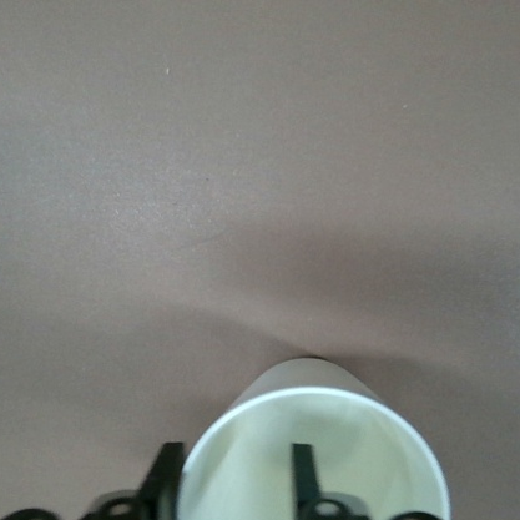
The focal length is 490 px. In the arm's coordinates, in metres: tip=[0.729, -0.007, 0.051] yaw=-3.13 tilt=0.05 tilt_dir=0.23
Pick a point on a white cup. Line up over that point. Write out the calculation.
White cup: pixel (235, 508)
Spot straight below the gripper: (240, 466)
Error right in the picture ≈ -0.001 m
Error up in the picture ≈ -0.009 m
Picture right, in the arm's axes = (cos(yaw), sin(yaw)) = (cos(-3.13), sin(-3.13)) = (-1.000, -0.012)
Picture up, in the arm's axes = (-sin(yaw), cos(yaw)) = (0.012, -1.000)
Move = error right × picture right + error up × picture up = -0.001 × (-1.000, -0.012) + (-0.009) × (0.012, -1.000) = (0.001, 0.009) m
New position = tip + move = (0.729, -0.007) + (0.001, 0.009) = (0.730, 0.002) m
Distance to move = √(0.001² + 0.009²) = 0.009 m
Lined up before moving (within 0.02 m)? 0.009 < 0.02, so yes
